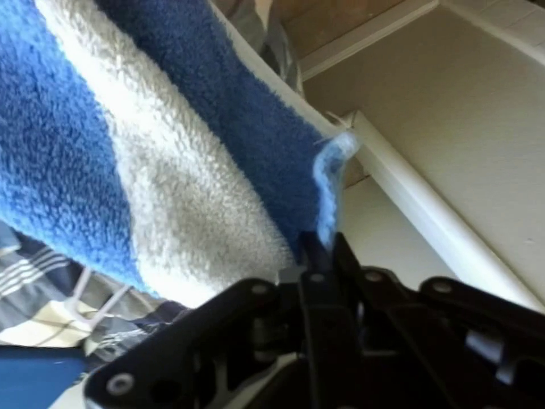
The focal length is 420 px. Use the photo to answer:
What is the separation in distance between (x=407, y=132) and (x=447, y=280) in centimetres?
103.2

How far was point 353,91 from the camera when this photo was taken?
1.23 metres

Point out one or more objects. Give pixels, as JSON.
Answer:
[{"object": "blanket", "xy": [201, 187]}]

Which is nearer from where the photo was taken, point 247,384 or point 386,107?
point 247,384

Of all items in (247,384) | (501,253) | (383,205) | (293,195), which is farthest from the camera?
(383,205)

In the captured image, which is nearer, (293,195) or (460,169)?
(293,195)

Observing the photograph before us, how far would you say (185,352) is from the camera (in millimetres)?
93

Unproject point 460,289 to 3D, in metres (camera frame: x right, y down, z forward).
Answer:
(0.053, 0.024, 0.122)

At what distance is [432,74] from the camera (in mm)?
1179

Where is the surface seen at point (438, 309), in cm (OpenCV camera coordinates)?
(4.6, 2.9, 11.8)

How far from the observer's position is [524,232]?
0.88 metres

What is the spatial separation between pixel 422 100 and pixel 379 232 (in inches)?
15.19

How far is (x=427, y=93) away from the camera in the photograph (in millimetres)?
1145

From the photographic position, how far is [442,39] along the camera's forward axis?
4.078 feet

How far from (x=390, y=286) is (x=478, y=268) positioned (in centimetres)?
83.3

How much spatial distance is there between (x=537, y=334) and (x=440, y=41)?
1.32m

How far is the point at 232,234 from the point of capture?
0.16m

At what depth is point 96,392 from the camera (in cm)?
7.9
